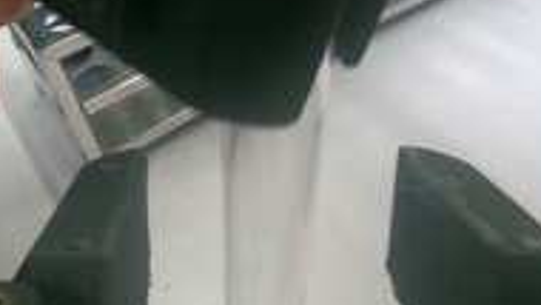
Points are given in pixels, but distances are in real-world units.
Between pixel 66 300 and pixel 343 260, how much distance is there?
0.17 metres

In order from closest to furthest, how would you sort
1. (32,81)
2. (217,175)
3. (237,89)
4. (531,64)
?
(237,89)
(217,175)
(531,64)
(32,81)

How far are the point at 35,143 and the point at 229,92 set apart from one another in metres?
0.27

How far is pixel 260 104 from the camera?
7.2cm

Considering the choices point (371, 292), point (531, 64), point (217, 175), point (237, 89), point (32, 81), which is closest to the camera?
point (237, 89)

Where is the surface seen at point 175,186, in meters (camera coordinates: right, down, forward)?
(-0.043, 0.015, 0.272)

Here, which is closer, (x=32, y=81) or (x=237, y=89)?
(x=237, y=89)

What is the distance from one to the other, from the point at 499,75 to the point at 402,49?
0.159 feet

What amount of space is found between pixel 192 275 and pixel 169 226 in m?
0.03

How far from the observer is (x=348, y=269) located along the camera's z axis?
22.8 centimetres

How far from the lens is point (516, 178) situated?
0.25 metres

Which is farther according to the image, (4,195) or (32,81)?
(32,81)

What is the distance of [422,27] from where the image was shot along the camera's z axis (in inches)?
13.08

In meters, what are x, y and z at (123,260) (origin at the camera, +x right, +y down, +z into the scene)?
(-0.020, 0.015, 0.082)

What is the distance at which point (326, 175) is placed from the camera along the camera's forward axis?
0.869 ft

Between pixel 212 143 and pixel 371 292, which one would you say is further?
pixel 212 143

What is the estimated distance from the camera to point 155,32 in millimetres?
72

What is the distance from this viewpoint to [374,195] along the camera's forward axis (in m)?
0.25

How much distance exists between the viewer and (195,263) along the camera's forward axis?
0.786 ft

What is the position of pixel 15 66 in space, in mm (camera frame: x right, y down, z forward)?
(-152, -51, 364)

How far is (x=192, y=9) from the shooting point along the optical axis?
0.221ft

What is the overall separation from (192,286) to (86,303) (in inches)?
6.34
